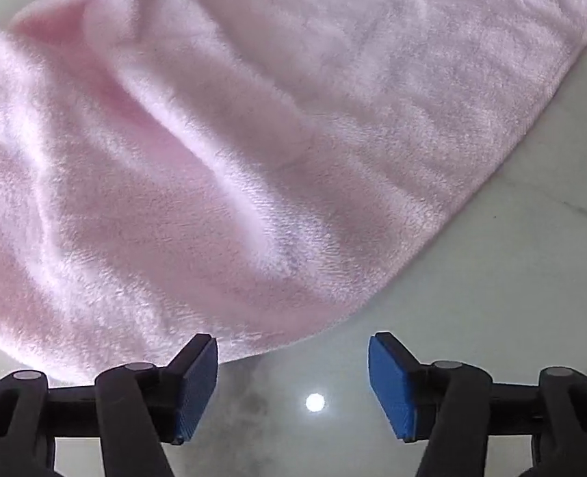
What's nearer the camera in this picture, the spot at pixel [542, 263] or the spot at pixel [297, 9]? the spot at pixel [542, 263]
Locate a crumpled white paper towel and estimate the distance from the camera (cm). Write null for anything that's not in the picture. null
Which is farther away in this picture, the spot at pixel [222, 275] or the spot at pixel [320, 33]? the spot at pixel [320, 33]
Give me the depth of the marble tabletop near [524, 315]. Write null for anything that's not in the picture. approximately 17.9 cm
